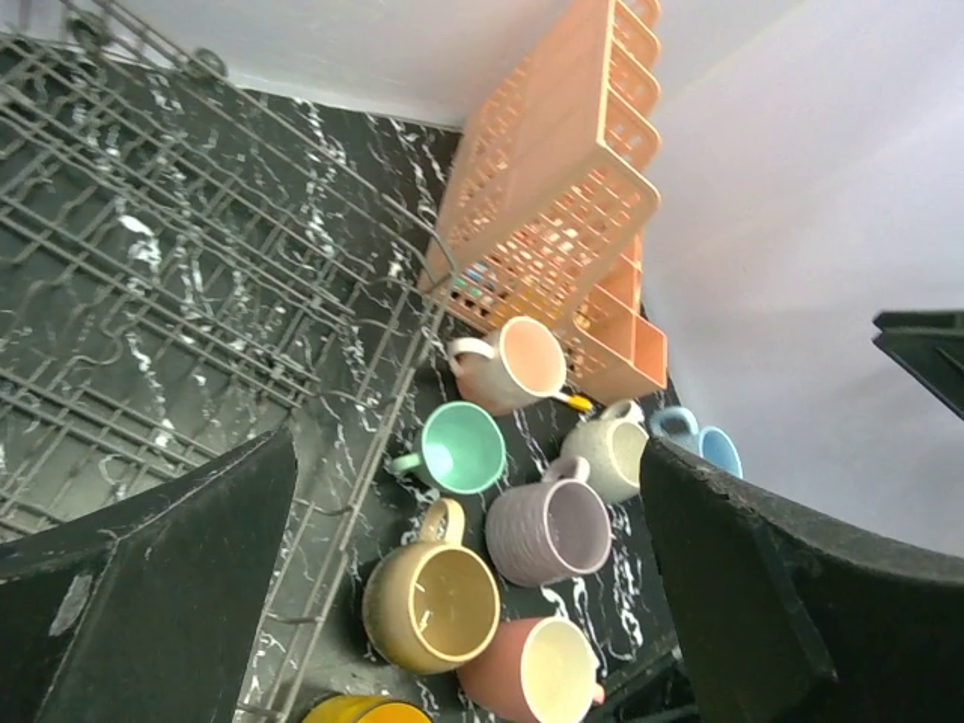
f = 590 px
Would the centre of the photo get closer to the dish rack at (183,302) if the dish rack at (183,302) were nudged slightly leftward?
No

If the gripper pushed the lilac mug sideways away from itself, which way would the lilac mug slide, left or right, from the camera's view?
Right

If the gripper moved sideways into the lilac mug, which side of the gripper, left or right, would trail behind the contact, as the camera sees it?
Left

